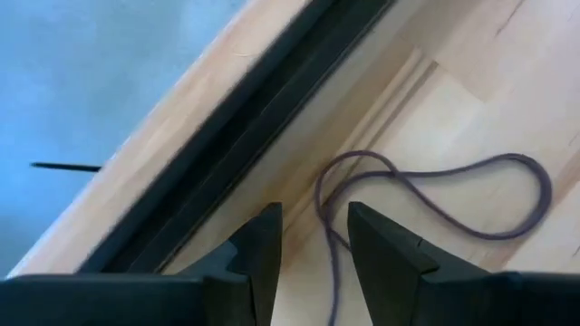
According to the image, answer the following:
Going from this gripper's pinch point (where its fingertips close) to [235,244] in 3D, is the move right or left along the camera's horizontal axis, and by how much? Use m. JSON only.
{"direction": "left", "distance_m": 0.024}

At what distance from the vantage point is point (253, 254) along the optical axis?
6.6cm

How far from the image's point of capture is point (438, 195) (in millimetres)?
109

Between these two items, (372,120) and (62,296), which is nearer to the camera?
(62,296)

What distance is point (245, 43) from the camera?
0.351ft

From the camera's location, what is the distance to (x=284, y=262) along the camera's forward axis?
0.361 ft

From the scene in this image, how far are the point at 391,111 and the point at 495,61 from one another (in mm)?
44

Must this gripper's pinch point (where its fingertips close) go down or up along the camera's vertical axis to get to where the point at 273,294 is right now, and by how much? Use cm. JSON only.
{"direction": "down", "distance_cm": 1.8}

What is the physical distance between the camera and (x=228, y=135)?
0.314ft

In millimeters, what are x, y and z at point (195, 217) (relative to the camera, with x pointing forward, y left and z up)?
(105, 35, -19)

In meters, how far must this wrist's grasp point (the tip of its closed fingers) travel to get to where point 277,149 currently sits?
0.03

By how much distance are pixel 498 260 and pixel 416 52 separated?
83mm

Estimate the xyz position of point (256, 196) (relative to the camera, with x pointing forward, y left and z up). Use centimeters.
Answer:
(11.1, 1.4, -1.2)

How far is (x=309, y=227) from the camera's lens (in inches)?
4.34

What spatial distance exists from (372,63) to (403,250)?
7.3cm

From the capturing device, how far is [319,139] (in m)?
0.11

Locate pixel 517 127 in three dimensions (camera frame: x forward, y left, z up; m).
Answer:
(0.108, -0.084, 0.014)

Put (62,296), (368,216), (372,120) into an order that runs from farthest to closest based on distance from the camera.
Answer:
(372,120), (368,216), (62,296)

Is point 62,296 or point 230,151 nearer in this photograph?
point 62,296

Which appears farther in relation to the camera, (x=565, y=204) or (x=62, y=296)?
(x=565, y=204)

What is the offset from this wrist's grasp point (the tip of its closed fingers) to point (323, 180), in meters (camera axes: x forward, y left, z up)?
(0.001, -0.002, 0.013)

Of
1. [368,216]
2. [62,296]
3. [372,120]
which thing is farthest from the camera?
[372,120]

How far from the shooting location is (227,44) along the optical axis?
0.11m

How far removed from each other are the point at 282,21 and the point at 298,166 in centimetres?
5.3

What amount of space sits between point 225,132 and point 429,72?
0.259 feet

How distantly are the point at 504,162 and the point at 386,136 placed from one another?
0.04 m

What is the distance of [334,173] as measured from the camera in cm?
11.0
